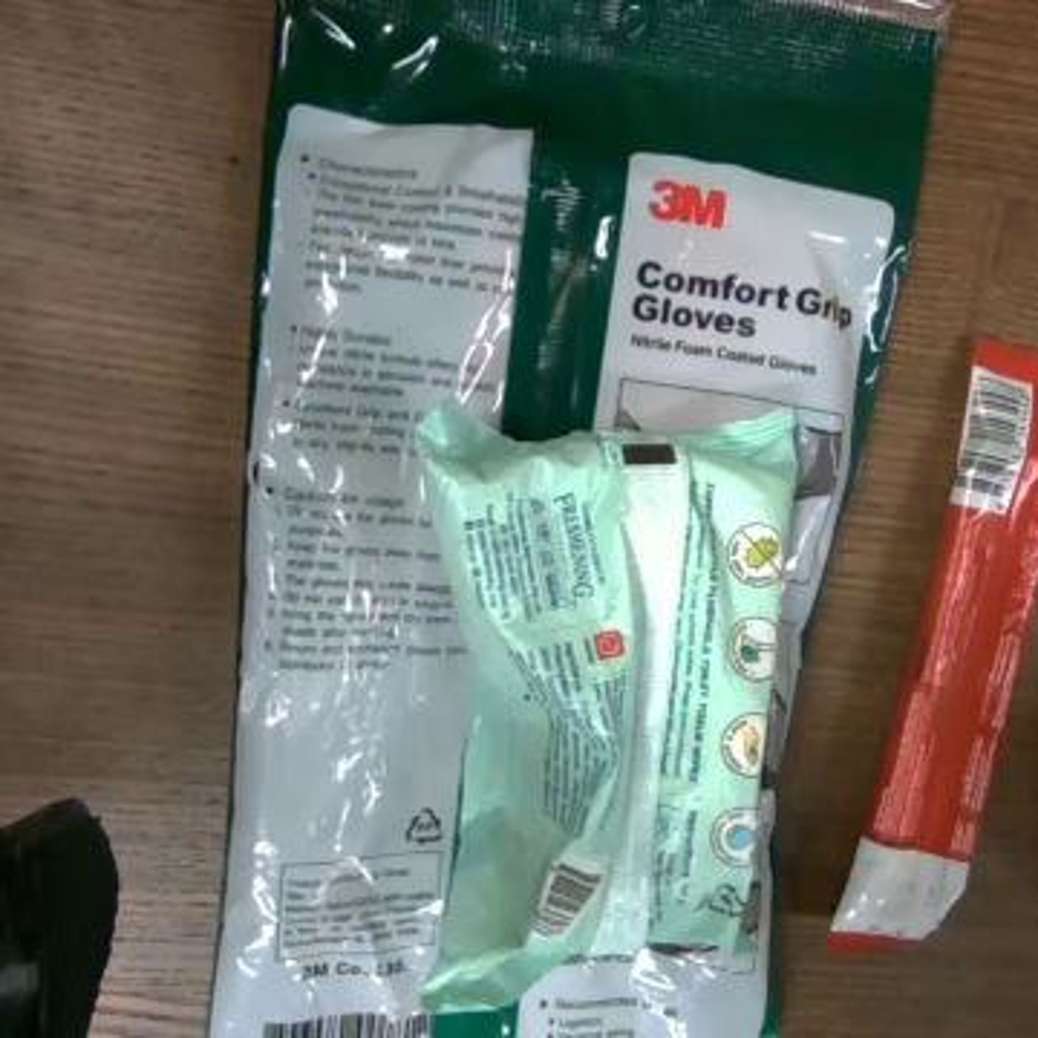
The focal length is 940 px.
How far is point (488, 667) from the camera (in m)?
0.18
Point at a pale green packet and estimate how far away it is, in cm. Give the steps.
Pixel: (606, 529)
Endpoints: (606, 433), (606, 952)
Apparent span = 952 − 433 = 519 px
Actual span ≈ 10.9 cm
Depth = focal length × actual span / apparent span = 940 × 10.9 / 519 = 19.7 cm
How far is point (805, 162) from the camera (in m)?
0.20
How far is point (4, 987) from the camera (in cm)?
6.6
